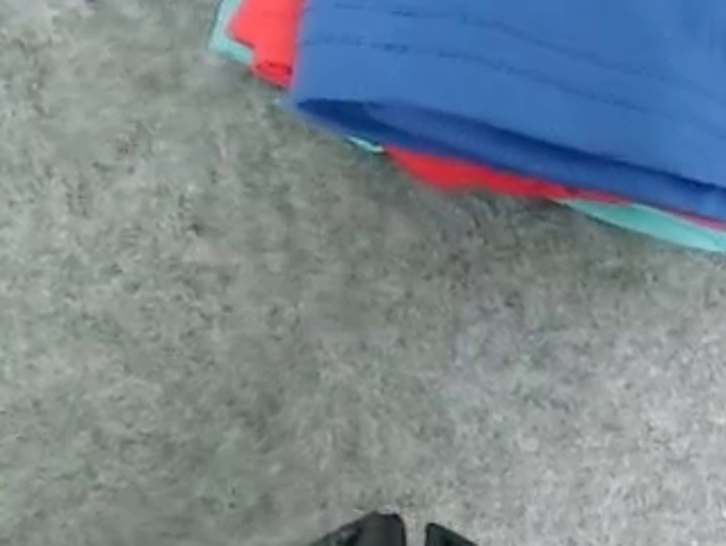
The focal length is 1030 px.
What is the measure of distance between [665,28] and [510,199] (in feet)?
0.222

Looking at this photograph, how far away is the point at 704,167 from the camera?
203mm

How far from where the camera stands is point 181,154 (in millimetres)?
245

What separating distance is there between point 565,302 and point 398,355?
1.78 inches

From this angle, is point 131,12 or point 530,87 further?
point 131,12

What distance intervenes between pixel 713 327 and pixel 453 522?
0.284 feet

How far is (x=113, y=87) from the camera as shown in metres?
0.243

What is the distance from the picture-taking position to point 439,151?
0.207m

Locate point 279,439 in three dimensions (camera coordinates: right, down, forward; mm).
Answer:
(-20, 40, 246)

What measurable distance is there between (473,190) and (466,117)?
0.214ft

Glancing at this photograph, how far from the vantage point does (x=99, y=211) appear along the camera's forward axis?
0.242 meters

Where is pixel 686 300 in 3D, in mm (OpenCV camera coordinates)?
(85, 7, 265)

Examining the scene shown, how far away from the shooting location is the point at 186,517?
24.2 centimetres

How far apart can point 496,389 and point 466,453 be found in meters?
0.018

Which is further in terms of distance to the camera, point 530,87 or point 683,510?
point 683,510

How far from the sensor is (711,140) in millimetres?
203

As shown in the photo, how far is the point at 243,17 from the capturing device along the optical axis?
8.81 inches

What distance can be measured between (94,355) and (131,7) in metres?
0.078

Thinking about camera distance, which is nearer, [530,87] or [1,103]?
[530,87]

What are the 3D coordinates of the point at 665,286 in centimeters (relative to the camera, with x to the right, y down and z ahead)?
(7.9, 0.3, 26.4)

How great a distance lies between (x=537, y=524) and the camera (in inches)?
10.09
